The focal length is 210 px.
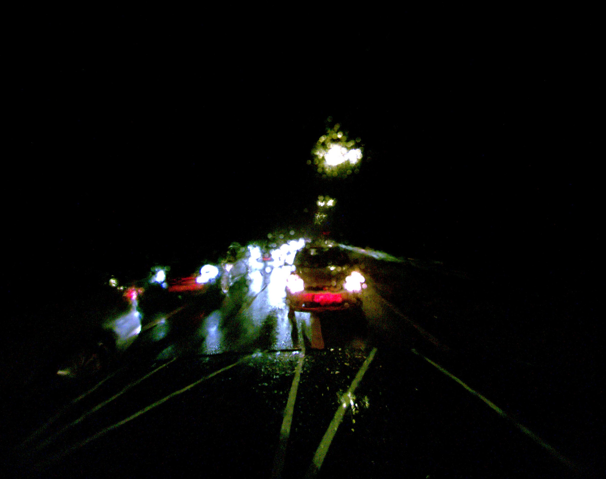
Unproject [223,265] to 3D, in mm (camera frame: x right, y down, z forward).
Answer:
(-2521, 738, 6632)

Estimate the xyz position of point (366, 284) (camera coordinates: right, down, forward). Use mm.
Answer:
(2215, 1517, 7592)

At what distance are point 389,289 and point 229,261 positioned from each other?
5.15m

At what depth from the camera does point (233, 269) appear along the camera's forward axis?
7192mm

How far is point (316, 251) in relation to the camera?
5725mm

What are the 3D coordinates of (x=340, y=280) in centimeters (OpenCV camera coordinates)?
(76, 79, 439)

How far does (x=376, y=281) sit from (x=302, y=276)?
4.31 metres

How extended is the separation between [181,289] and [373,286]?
5.81m

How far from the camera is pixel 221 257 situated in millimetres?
8925

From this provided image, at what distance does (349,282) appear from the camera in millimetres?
4254

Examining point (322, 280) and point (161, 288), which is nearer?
point (322, 280)

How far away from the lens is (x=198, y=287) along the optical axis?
223 inches

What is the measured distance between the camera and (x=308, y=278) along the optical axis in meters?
4.48

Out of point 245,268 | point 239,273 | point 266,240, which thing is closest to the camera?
point 239,273

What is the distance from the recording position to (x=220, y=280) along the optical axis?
6221 millimetres

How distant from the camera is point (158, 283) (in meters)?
5.66

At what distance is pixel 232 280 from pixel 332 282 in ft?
13.0

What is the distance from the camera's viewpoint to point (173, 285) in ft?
18.1

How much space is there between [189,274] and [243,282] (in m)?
3.32

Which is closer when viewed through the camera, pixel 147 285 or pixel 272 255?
pixel 147 285

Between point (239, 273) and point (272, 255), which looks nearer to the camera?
point (239, 273)

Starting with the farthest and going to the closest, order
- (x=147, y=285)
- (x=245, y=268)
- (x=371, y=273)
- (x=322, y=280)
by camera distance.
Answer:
(x=371, y=273)
(x=245, y=268)
(x=147, y=285)
(x=322, y=280)

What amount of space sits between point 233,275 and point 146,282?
2.48 meters
